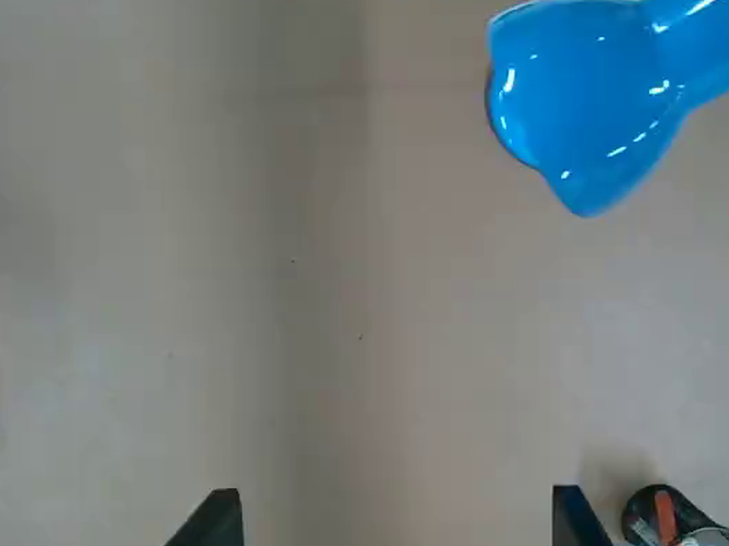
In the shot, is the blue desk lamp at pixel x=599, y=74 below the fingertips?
no
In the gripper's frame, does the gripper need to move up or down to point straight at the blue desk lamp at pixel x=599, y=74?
up
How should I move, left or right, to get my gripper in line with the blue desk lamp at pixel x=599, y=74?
right
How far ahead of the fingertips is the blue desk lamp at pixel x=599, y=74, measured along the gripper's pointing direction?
8.5 centimetres
